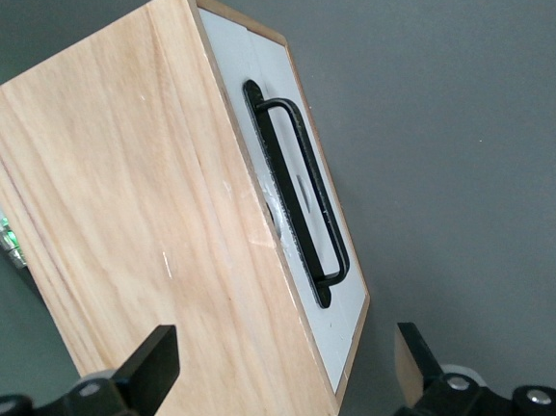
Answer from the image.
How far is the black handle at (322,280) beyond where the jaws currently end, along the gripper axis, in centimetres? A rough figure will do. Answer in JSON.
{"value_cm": 16}
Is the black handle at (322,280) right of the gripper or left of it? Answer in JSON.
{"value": "right"}
